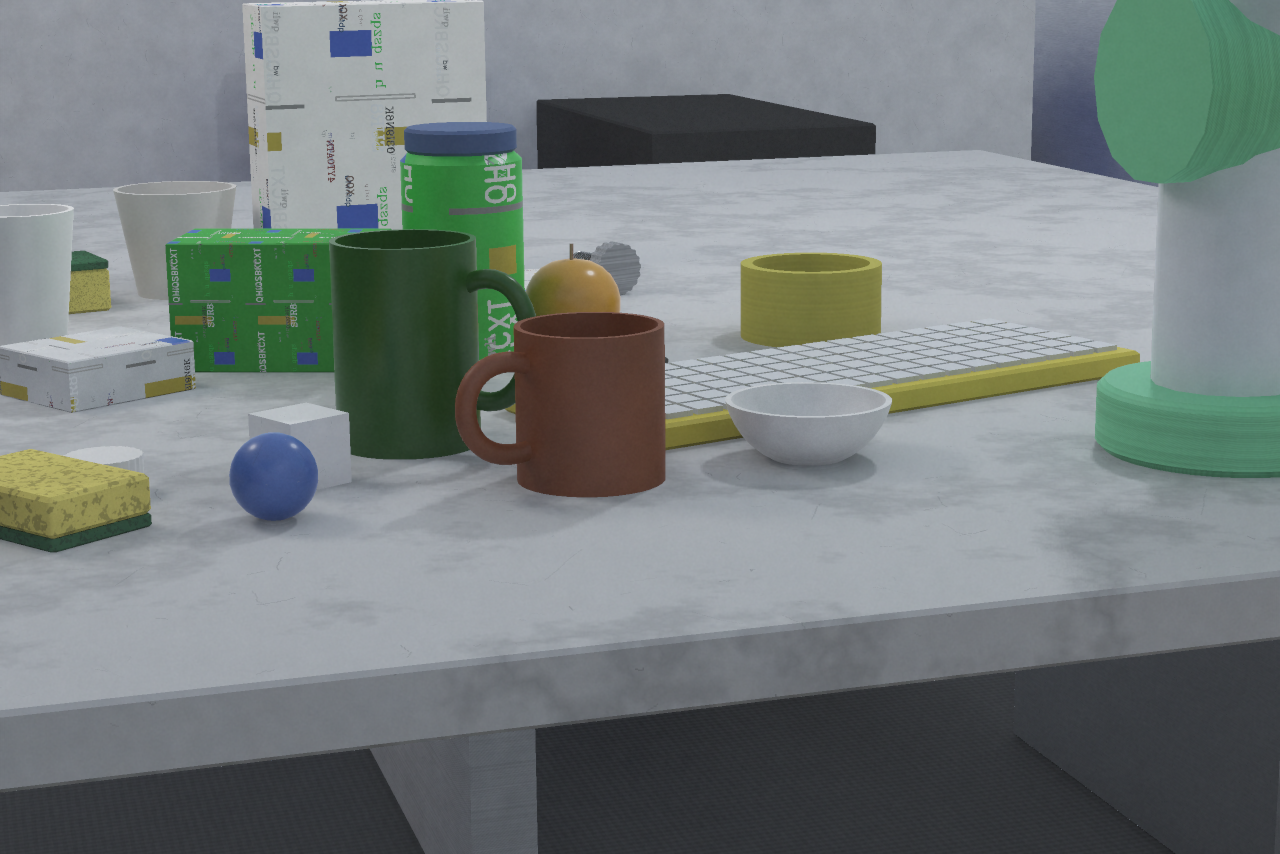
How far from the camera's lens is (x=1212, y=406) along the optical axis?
41.03 inches

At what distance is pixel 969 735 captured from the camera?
10.820ft

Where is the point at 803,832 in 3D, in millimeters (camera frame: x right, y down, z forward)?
(221, 549, 2952)

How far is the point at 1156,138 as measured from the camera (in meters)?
1.044

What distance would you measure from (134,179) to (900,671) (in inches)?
137.03

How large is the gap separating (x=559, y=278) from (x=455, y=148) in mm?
113

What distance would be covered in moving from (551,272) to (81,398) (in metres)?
0.305

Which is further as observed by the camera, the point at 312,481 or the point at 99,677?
the point at 312,481

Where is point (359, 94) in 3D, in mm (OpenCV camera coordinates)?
(-204, -242, 1590)

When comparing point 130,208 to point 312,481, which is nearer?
point 312,481

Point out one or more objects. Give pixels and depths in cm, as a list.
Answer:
- bowl (808,432): 105.4 cm
- sponge (68,500): 94.1 cm

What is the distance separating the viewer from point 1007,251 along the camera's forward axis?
177.5 centimetres

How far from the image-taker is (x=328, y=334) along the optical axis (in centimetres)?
131.1

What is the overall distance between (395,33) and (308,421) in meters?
0.627

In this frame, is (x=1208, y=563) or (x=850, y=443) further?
(x=850, y=443)

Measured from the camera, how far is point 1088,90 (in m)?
2.930

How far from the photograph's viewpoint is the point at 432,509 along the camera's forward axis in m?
1.005

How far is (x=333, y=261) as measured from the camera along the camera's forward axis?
1098 mm
